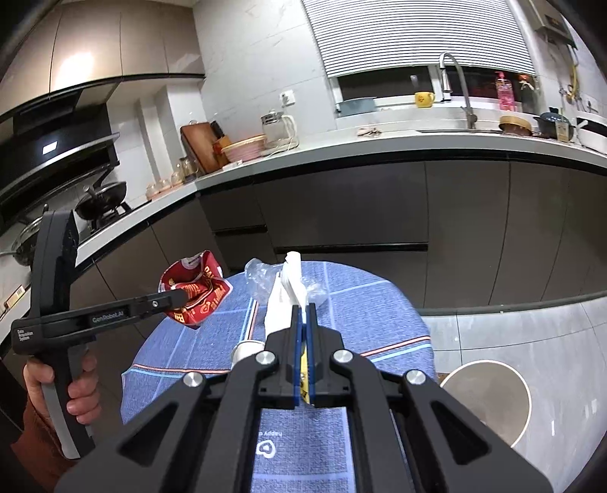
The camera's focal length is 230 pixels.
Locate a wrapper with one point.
[197, 292]
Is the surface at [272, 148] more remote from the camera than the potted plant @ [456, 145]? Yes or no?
not found
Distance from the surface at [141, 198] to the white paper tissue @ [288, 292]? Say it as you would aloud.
one hundred fifty-nine centimetres
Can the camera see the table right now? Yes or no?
yes
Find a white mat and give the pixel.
white mat not found
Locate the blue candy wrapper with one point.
not in frame
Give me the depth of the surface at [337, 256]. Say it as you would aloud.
ninety-eight centimetres
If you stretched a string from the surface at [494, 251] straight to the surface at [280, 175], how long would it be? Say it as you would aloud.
ninety-one centimetres
